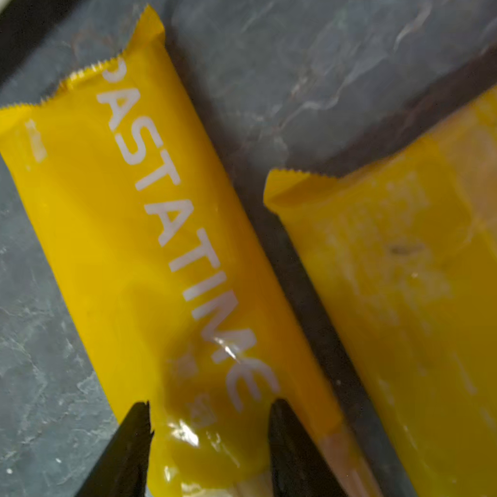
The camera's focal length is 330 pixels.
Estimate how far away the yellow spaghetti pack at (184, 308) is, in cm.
11.8
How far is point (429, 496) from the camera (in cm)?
9.0
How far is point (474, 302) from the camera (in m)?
0.079
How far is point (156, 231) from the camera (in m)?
0.108
